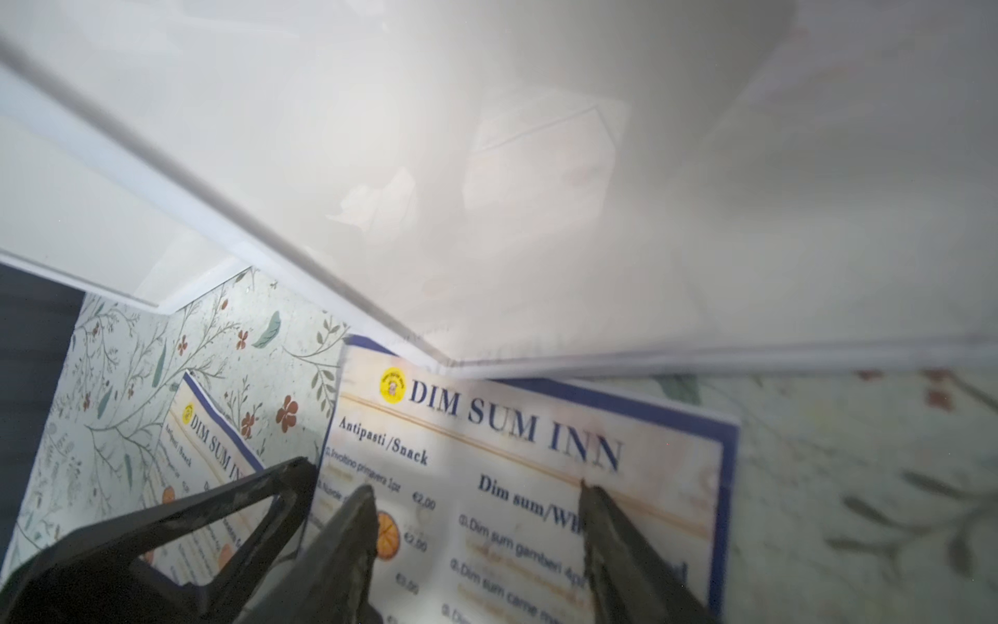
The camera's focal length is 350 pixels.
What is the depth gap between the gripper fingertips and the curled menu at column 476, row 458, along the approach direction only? about 2.1 cm
